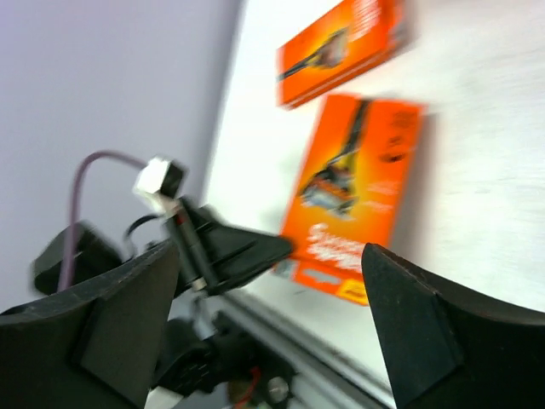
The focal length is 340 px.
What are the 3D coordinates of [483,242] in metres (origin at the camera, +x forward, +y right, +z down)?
(0.277, 0.177, 0.032)

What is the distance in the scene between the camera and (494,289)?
265mm

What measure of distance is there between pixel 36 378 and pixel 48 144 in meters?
0.61

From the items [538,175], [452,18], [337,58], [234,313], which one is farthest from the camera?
[234,313]

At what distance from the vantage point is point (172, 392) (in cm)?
39.8

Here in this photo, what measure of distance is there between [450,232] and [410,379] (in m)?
0.24

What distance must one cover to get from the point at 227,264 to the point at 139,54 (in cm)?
49.5

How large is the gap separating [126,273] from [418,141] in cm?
31.5

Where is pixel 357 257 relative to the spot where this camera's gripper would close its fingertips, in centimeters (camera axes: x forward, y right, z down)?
(15.4, 8.1, 3.0)

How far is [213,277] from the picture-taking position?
12.29 inches

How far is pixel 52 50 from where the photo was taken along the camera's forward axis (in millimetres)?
542

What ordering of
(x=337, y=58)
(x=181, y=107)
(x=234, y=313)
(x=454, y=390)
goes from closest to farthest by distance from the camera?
(x=454, y=390) → (x=337, y=58) → (x=234, y=313) → (x=181, y=107)

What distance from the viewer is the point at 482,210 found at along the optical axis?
0.922 ft

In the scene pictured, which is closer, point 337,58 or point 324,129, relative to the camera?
point 324,129

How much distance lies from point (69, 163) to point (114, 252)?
13.16 inches

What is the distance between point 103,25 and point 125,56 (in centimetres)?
5.7

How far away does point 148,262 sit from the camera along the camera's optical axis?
116mm

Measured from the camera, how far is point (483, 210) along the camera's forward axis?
0.920 ft

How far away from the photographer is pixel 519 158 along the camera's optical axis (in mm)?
265

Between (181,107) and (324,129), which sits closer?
(324,129)

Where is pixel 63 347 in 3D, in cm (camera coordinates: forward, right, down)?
(6.8, -4.3, 3.0)

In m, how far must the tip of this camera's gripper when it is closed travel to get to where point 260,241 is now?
0.18

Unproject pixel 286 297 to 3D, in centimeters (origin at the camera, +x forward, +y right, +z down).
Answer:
(45.7, 2.1, 12.8)

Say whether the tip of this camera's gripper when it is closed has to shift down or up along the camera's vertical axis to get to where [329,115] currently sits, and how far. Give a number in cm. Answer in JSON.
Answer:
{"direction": "up", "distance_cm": 11.0}

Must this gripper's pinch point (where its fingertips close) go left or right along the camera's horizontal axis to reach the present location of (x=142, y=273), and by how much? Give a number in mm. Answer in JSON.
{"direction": "left", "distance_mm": 39}

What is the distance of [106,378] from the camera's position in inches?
3.34
